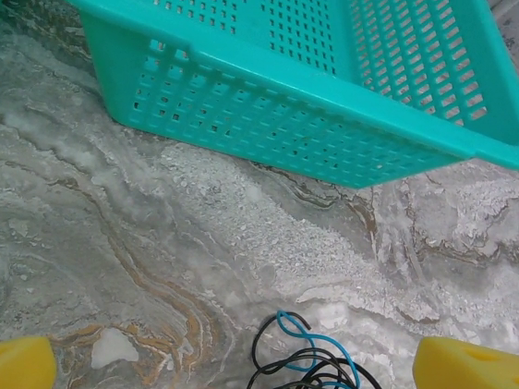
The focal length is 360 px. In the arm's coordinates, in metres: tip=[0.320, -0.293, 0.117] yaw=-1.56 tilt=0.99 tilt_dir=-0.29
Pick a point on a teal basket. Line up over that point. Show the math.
Teal basket: pixel (345, 91)
Going straight down, the gripper lands at: (151, 380)
Error right in the picture ≈ 0.046 m
Error up in the picture ≈ 0.102 m
Picture right, in the arm's axes = (cos(yaw), sin(yaw)) = (cos(-1.56), sin(-1.56)) = (0.011, -1.000)
Picture up, in the arm's axes = (-sin(yaw), cos(yaw)) = (1.000, 0.011)
Move = error right · picture right + error up · picture up = 0.046 · (0.011, -1.000) + 0.102 · (1.000, 0.011) = (0.103, -0.045) m
Target = tip + move = (0.320, -0.293) + (0.103, -0.045) = (0.423, -0.338) m
Length of the move = √(0.103² + (-0.045)²) = 0.112 m
Already lined up (within 0.02 m)? 0.112 ≥ 0.02, so no
